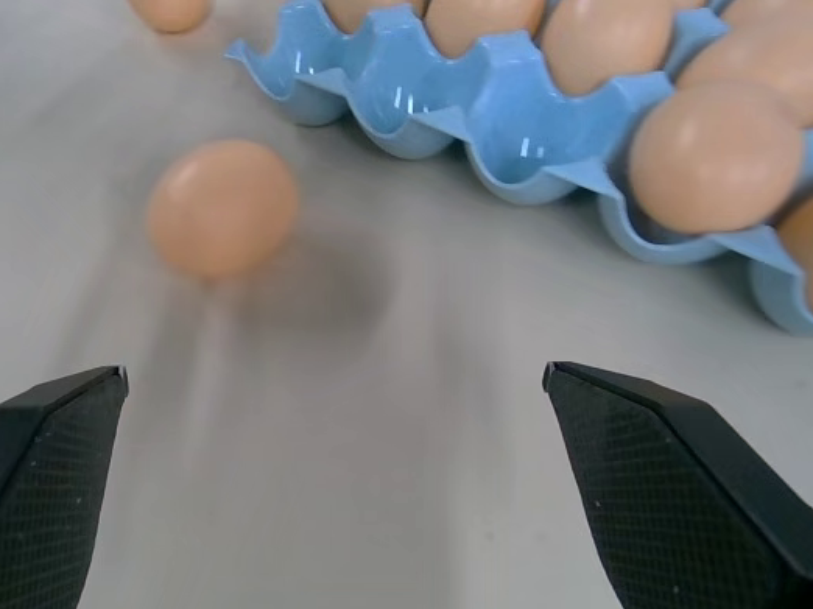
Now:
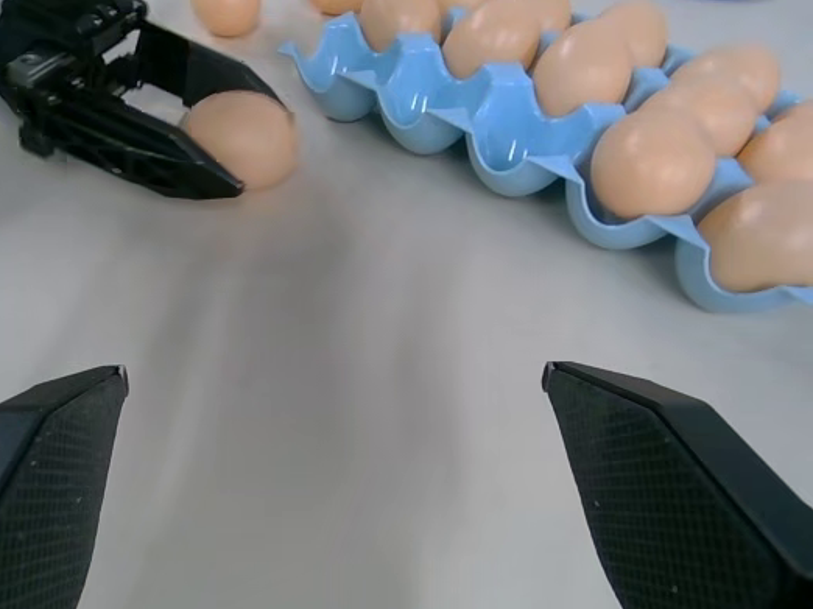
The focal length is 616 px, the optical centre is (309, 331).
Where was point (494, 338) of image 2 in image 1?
[521, 415]
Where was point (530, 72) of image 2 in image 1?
[538, 39]
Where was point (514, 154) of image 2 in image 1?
[528, 151]
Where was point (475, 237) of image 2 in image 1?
[488, 267]
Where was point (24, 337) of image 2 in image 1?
out of view
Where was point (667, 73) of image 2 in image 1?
[717, 11]
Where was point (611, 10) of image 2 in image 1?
out of view
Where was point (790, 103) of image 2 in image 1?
out of view
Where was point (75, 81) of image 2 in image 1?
moved
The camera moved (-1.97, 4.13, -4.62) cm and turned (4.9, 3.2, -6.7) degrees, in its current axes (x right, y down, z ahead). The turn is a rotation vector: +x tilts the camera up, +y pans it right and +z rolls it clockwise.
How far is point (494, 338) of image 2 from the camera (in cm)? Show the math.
Same point in image 1: (521, 415)
Lens distortion: small
With the camera's turn undone = (521, 415) rotated by (-4.9, -3.2, 6.7) degrees = (472, 490)
Disparity in y = 490 - 338 = 152 px
Pixels from centre = 490 - 331 = 159 px
Depth = (focal length * move down - pixels from centre * move ahead) / disparity = (616 * 4.13 - 159 * (-4.62)) / 152 = (2544.08 - (-734.58)) / 152 = 3278.66 / 152 = 21.6 cm
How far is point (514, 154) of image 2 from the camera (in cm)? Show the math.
Same point in image 1: (528, 151)
Lens distortion: small
With the camera's turn undone = (528, 151) rotated by (-4.9, -3.2, 6.7) degrees = (502, 233)
Disparity in y = 233 - 154 = 79 px
Pixels from centre = 233 - 331 = -98 px
Depth = (focal length * move down - pixels from centre * move ahead) / disparity = (616 * 4.13 - (-98) * (-4.62)) / 79 = (2544.08 - 452.76) / 79 = 2091.32 / 79 = 26.5 cm
